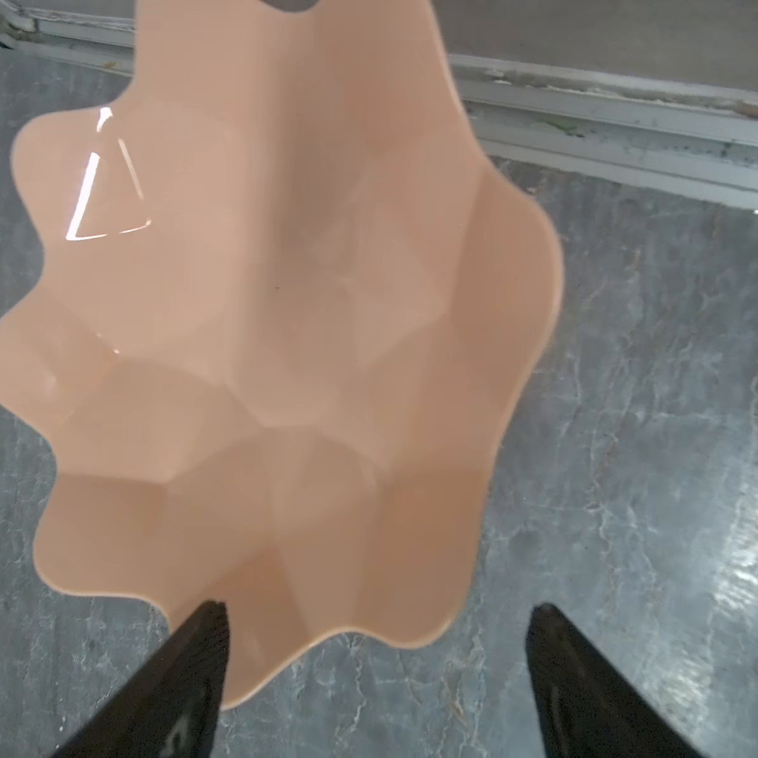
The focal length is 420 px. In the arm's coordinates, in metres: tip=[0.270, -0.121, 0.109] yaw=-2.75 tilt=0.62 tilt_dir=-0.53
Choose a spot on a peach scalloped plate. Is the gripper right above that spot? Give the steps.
Peach scalloped plate: at (271, 295)
Going straight down, the gripper lands at: (430, 548)
Gap right in the picture ≈ -0.098 m
Gap up in the picture ≈ 0.093 m
Picture right, in the arm's axes = (cos(yaw), sin(yaw)) = (cos(-2.75), sin(-2.75)) = (-0.924, -0.382)
Picture up, in the arm's axes = (-sin(yaw), cos(yaw)) = (0.382, -0.924)
Move = gap right × picture right + gap up × picture up = -0.098 × (-0.924, -0.382) + 0.093 × (0.382, -0.924) = (0.126, -0.048) m
Target = tip + move = (0.270, -0.121) + (0.126, -0.048) = (0.396, -0.169) m
Length of the move = √(0.126² + (-0.048)²) = 0.135 m
Lined up (within 0.02 m)? 0.135 ≥ 0.02, so no
